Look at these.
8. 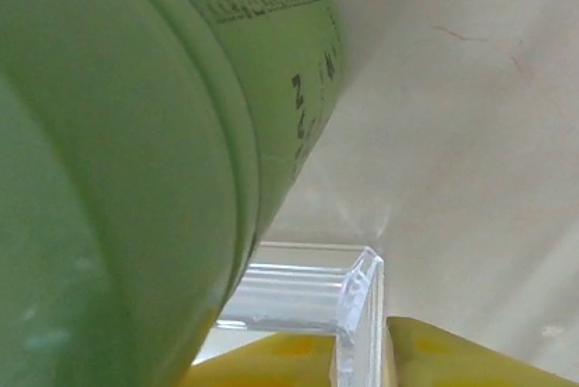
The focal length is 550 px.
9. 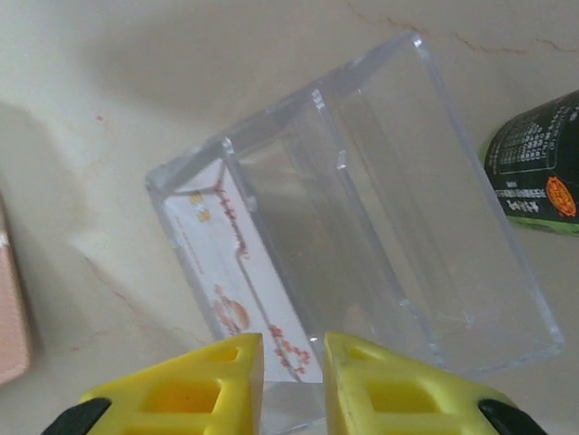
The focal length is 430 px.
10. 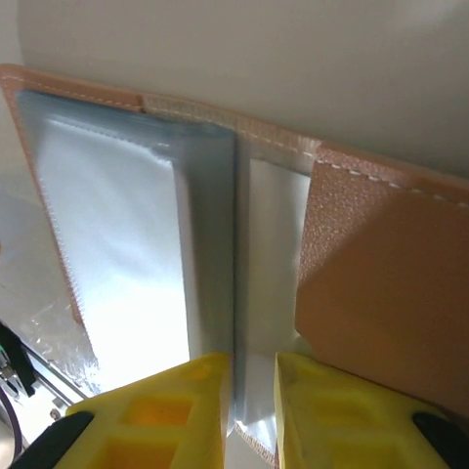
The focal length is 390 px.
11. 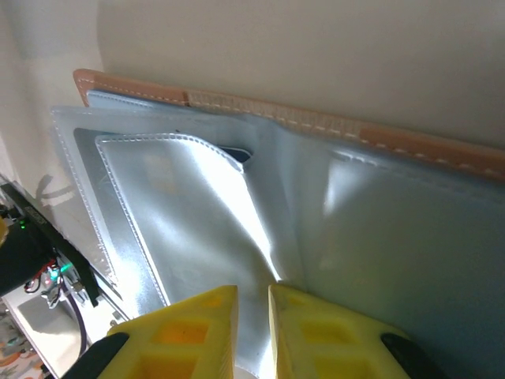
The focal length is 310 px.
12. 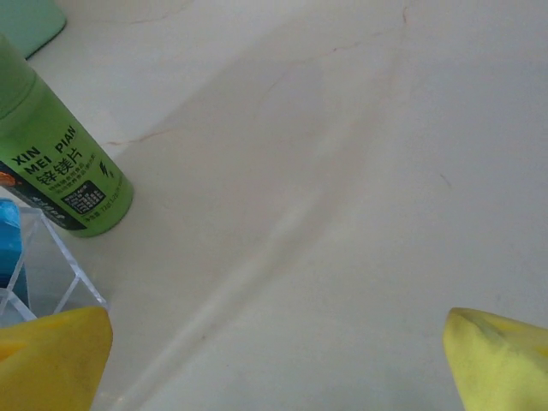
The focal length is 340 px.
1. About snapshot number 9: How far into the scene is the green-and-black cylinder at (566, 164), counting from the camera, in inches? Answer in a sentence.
The depth at the green-and-black cylinder at (566, 164) is 4.5 inches.
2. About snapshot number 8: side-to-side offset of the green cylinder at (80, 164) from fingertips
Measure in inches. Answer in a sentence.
Centering the tool tip on the green cylinder at (80, 164) calls for a sideways translation of 0.8 inches left.
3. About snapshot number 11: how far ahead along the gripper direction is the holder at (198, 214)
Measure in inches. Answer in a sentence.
Projected onto the approach axis, the distance from the fingertips to the holder at (198, 214) comes to 0.3 inches.
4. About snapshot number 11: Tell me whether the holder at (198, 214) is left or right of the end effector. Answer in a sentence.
The side of the gripper that the holder at (198, 214) is on is the left.
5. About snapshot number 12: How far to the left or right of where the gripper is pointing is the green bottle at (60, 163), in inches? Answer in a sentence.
With respect to the gripper tips, the lateral displacement of the green bottle at (60, 163) is 4.2 inches left.
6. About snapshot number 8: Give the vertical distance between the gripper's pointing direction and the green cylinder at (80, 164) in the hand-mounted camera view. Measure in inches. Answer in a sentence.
In the gripper frame, the vertical correction needed to align with the green cylinder at (80, 164) is 2.1 inches up.
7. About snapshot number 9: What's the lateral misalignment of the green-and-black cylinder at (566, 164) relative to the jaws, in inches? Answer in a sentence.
The lateral shift required before the jaws line up with the green-and-black cylinder at (566, 164) is 2.9 inches right.
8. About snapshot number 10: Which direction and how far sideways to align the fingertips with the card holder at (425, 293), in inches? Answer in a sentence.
Centering the tool tip on the card holder at (425, 293) calls for a sideways translation of 1.1 inches right.
